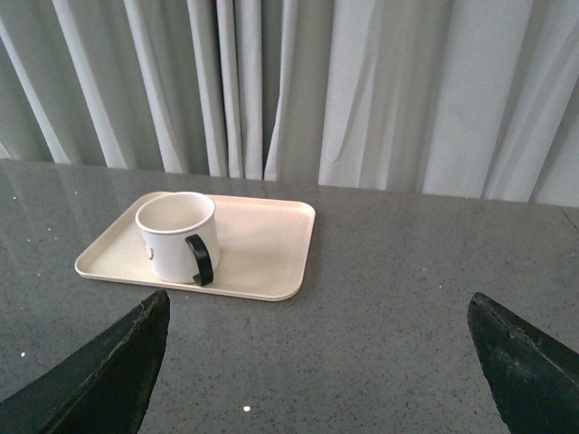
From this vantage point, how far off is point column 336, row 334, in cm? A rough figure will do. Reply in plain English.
Point column 336, row 334 appears at a camera distance of 39 cm.

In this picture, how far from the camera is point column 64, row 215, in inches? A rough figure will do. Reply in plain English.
Point column 64, row 215 is at a depth of 24 in.

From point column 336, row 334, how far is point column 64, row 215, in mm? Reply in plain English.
The actual distance between point column 336, row 334 and point column 64, row 215 is close to 500 mm.

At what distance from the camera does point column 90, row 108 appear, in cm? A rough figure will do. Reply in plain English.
In this image, the depth of point column 90, row 108 is roughly 70 cm.

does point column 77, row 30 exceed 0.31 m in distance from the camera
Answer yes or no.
yes

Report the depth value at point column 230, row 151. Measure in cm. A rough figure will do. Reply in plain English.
Point column 230, row 151 lies at roughly 69 cm from the camera.

